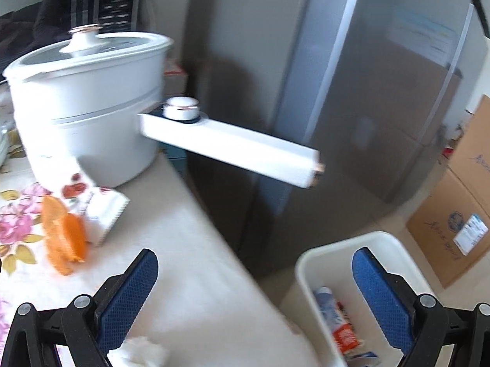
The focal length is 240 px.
Pulled directly away from the camera, would the long handle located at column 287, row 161 lead the way ahead of the white tissue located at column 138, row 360?

yes

Which direction should the long handle be pushed, away from the camera or toward the camera, so it ends up the same distance from the lens as the white tissue?

toward the camera

If you slide a card upward over the picture from the bottom, which of the white tissue or the long handle disappears later?

the long handle

On the horizontal interval spanning the centers of the white tissue and the long handle, which end, left or right, is the long handle at?

right

With y measured upward from the image's bottom edge, is the y of the long handle less than the y of the white tissue?

no

Would shifting the white tissue to the left, in the camera's view, reduce its clearance from the long handle?

no

